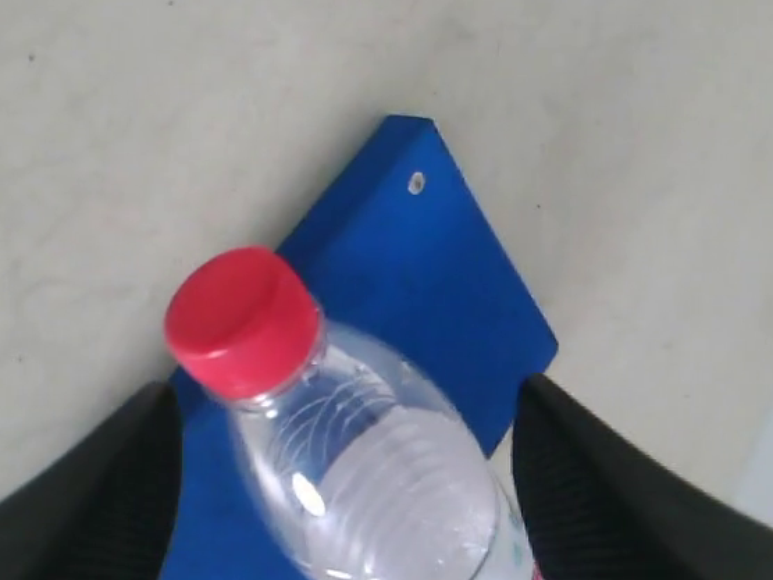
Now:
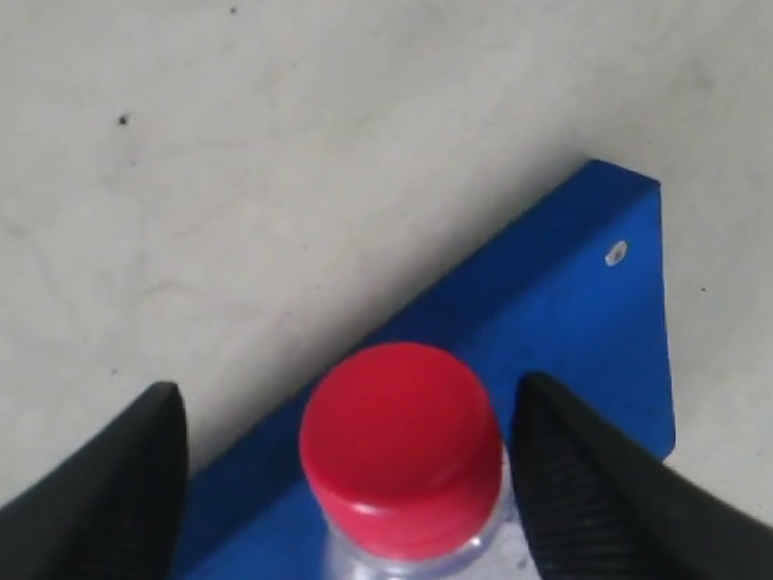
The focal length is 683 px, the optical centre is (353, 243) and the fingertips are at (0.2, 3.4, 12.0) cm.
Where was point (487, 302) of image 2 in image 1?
[318, 245]
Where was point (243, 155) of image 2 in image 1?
[76, 166]
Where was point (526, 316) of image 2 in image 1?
[353, 249]
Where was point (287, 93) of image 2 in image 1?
[97, 111]
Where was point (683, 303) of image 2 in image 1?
[524, 224]
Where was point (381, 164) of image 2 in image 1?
[198, 152]
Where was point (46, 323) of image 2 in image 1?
out of view
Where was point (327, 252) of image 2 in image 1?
[174, 232]
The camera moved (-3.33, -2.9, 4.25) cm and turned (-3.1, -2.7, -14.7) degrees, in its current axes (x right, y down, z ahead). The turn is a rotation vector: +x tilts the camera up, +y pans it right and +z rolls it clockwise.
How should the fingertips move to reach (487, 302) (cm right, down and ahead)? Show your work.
Same point in image 1: (318, 245)
Lens distortion: small
With the camera's turn undone = (318, 245) rotated by (3.1, 2.7, 14.7) degrees = (355, 204)
Parallax in x = 355 − 487 = -132 px
Pixels from centre = 355 − 353 = 2 px
Depth = (focal length × move right − pixels from centre × move ahead) / parallax = (683 × (-3.33) − 2 × 4.25) / (-132) = (-2274.39 − 8.5) / (-132) = -2282.89 / (-132) = 17.3 cm
Right of the camera = (x − centre x) × depth / focal length = (487 − 353) × 17.3 / 683 = 3.4 cm
Down from the camera = (y − centre y) × depth / focal length = (302 − 243) × 17.3 / 683 = 1.5 cm
Offset = (right, down, depth) − fingertips = (3.4, 1.5, 17.3) − (0.2, 3.4, 12.0) = (3.2, -1.9, 5.3) cm
Would closing now pinch that exact spot? no
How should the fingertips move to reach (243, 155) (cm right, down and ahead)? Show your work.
Same point in image 1: (76, 166)
Lens distortion: small
With the camera's turn undone = (76, 166) rotated by (3.1, 2.7, 14.7) degrees = (143, 67)
Parallax in x = 143 − 243 = -100 px
Pixels from centre = 143 − 353 = -210 px
Depth = (focal length × move right − pixels from centre × move ahead) / parallax = (683 × (-3.33) − (-210) × 4.25) / (-100) = (-2274.39 − (-892.5)) / (-100) = -1381.89 / (-100) = 13.8 cm
Right of the camera = (x − centre x) × depth / focal length = (243 − 353) × 13.8 / 683 = -2.2 cm
Down from the camera = (y − centre y) × depth / focal length = (155 − 243) × 13.8 / 683 = -1.8 cm
Offset = (right, down, depth) − fingertips = (-2.2, -1.8, 13.8) − (0.2, 3.4, 12.0) = (-2.4, -5.2, 1.8) cm
Would closing now pinch that exact spot? no
